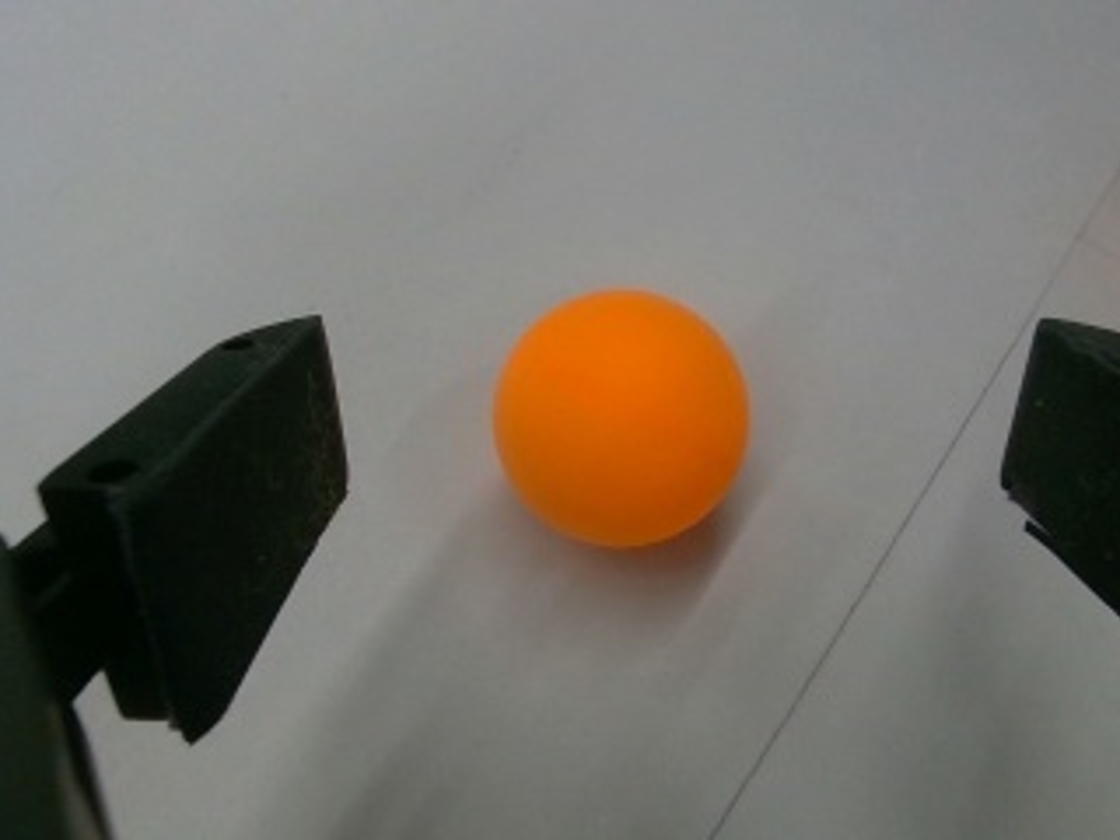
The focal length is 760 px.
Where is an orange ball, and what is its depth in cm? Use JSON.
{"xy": [624, 400], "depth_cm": 10.2}
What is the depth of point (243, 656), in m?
0.075
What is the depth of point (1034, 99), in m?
0.182
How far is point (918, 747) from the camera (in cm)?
12.1
